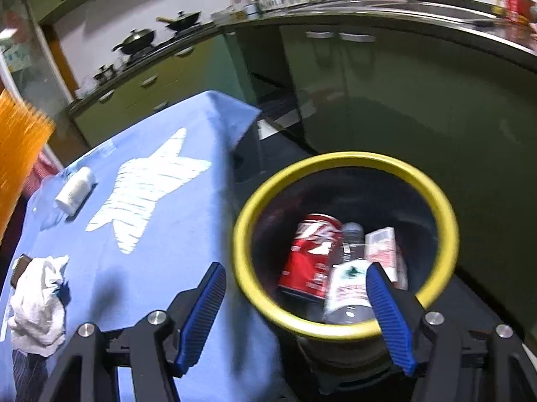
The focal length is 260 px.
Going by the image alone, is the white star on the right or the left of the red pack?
Left
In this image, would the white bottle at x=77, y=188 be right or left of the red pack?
Left
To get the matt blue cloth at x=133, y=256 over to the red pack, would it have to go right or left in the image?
Right
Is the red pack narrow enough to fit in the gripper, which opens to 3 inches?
Yes
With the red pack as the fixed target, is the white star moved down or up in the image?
Down
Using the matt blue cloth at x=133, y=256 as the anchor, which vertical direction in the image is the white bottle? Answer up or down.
Up
